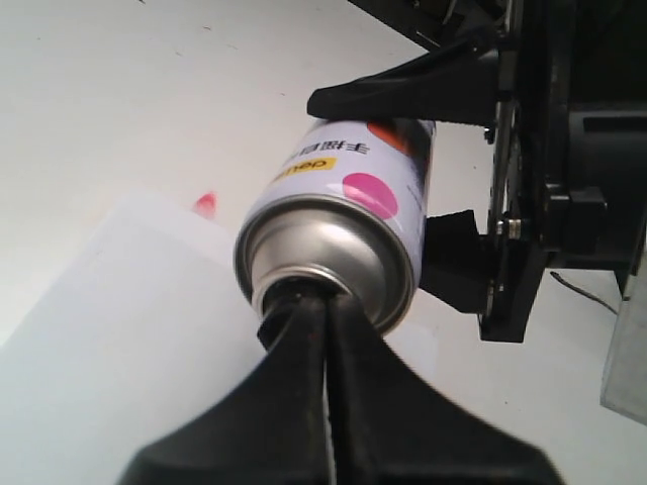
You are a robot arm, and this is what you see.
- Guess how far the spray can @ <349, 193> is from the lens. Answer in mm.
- 149 mm
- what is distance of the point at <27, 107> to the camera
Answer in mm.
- 332 mm
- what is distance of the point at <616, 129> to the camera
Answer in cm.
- 17.2 cm
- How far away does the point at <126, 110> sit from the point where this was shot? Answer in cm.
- 37.1 cm
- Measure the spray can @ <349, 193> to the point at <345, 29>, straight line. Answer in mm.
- 544 mm
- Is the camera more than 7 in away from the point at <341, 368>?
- no
